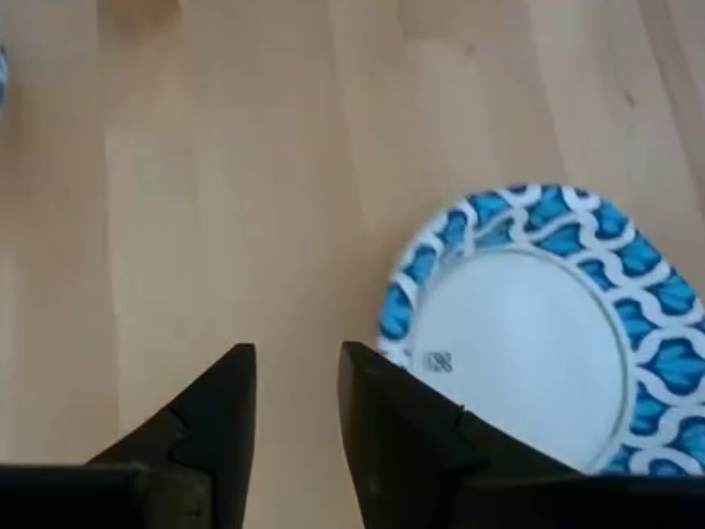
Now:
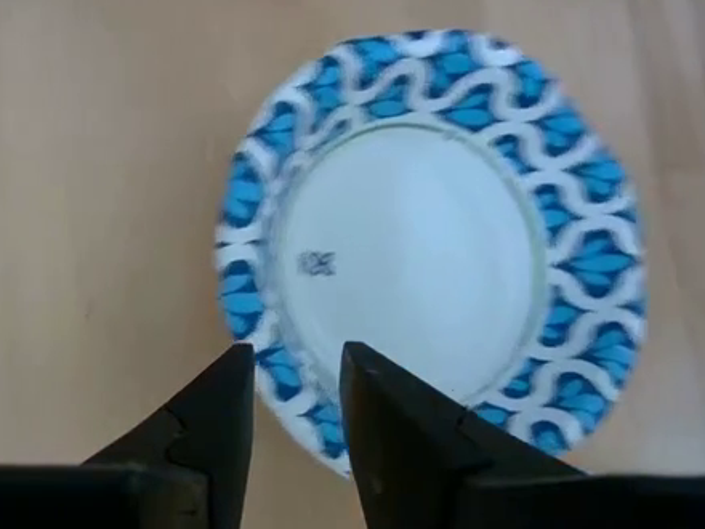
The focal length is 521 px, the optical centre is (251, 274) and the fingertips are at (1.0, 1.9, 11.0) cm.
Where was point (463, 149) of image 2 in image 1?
[556, 270]
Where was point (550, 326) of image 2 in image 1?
[639, 418]
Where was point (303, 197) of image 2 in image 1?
[428, 310]
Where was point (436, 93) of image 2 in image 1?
[533, 230]
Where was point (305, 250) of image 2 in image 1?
[429, 351]
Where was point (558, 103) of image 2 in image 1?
[635, 238]
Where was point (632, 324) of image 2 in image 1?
out of view
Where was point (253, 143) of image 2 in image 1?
[402, 277]
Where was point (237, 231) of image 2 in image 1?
[393, 343]
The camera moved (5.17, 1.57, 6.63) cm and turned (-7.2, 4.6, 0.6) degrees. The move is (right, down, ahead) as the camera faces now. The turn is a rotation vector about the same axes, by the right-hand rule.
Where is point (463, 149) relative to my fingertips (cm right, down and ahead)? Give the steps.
In image 1: (556, 270)
Lens distortion: small
Without the rotation = (556, 270) rotated by (7.2, -4.6, -0.6) degrees = (504, 203)
Disparity in y = 203 - 149 = 54 px
Pixels from centre = 203 - 274 = -71 px
Depth = (focal length · move down - pixels from centre · move ahead) / disparity = (521 · 1.57 - (-71) · 6.63) / 54 = (817.97 - (-470.73)) / 54 = 1288.7 / 54 = 23.9 cm
Right of the camera = (x - centre x) · depth / focal length = (463 - 251) · 23.9 / 521 = 9.7 cm
Down from the camera = (y - centre y) · depth / focal length = (149 - 274) · 23.9 / 521 = -5.7 cm
From the fingertips = (right, down, depth) - fingertips = (9.7, -5.7, 23.9) - (1.0, 1.9, 11.0) = (8.7, -7.6, 12.9) cm
Would the fingertips close on that exact spot? no
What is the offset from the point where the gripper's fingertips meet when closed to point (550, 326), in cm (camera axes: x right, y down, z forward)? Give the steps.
In image 1: (639, 418)
Lens distortion: small, but the parallax is too slight for a reliable depth
Estimated depth ≈ 23.3 cm
Right of the camera = (x - centre x) · depth / focal length = (550 - 251) · 23.3 / 521 = 13.4 cm
Down from the camera = (y - centre y) · depth / focal length = (326 - 274) · 23.3 / 521 = 2.3 cm
From the fingertips = (right, down, depth) - fingertips = (13.4, 2.3, 23.3) - (1.0, 1.9, 11.0) = (12.4, 0.4, 12.3) cm
Would the fingertips close on that exact spot? no
